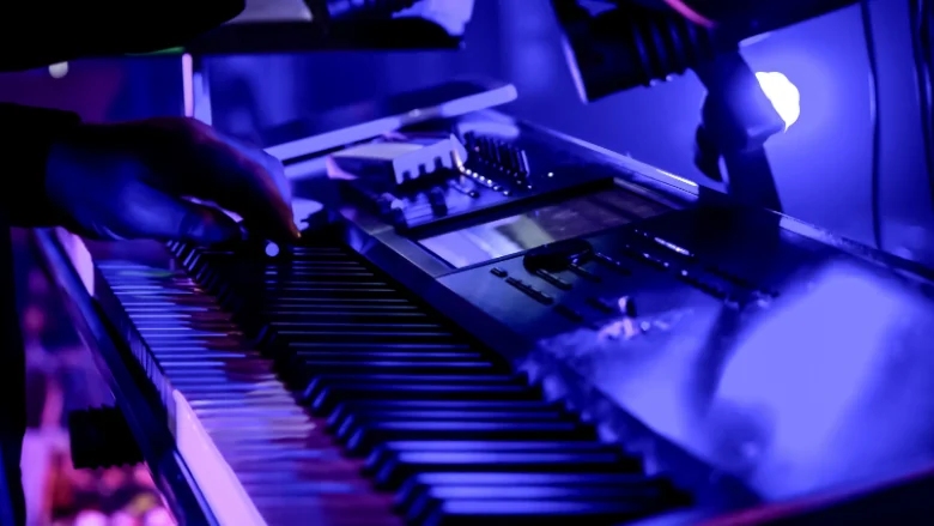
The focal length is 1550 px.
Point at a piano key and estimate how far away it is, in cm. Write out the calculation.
Location: (498, 464)
Opposite edges: (374, 476), (637, 459)
Apparent size = √((637 - 374)² + (476 - 459)²) = 264 px
Actual size ≈ 8.8 cm
Distance = focal length × actual size / apparent size = 1550 × 8.8 / 264 = 51.7 cm
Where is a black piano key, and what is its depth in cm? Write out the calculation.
Location: (534, 490)
Opposite edges: (395, 495), (678, 493)
Apparent size = √((678 - 395)² + (495 - 493)²) = 283 px
Actual size ≈ 9.1 cm
Distance = focal length × actual size / apparent size = 1550 × 9.1 / 283 = 49.8 cm
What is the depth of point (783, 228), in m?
0.650
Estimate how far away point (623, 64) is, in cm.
67.6
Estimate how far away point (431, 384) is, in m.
0.573
